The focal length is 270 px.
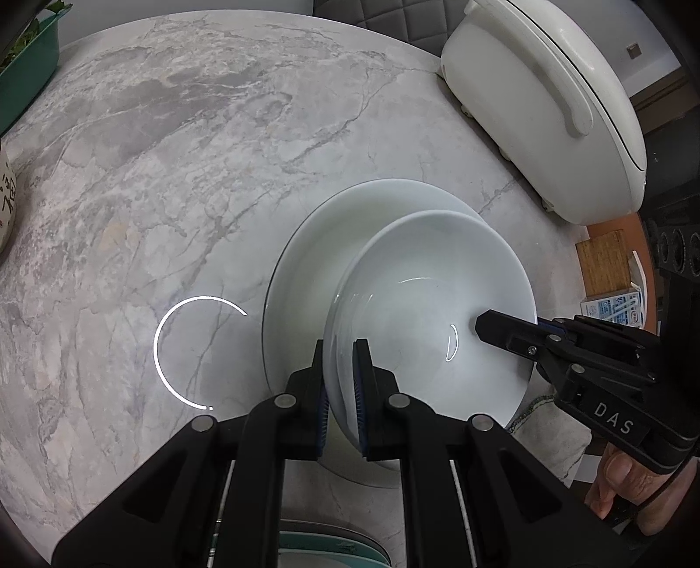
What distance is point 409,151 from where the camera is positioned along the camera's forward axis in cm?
22.4

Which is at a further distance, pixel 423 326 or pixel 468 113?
pixel 468 113

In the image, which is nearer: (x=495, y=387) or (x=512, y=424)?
(x=495, y=387)

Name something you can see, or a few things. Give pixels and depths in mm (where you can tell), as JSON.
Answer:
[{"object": "marble table", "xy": [197, 153], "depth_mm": 159}, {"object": "white cooker", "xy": [547, 109]}]

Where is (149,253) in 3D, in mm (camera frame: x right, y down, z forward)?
(-121, -17, 138)

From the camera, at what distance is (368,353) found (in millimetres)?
106

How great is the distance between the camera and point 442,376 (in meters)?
0.15

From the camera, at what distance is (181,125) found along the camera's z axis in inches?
6.22

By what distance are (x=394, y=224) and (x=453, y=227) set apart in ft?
0.11

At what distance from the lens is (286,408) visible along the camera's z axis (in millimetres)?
74

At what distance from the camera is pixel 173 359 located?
13.2 centimetres

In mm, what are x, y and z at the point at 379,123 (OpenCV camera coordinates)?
(35, -146, 221)

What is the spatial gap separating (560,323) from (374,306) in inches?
4.55

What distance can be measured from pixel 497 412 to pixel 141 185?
27.2cm

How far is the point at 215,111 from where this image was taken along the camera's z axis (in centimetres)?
16.9

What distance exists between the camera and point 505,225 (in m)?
0.25

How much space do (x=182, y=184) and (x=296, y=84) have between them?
142mm

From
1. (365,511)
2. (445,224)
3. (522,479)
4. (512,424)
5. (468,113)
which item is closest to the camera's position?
(522,479)
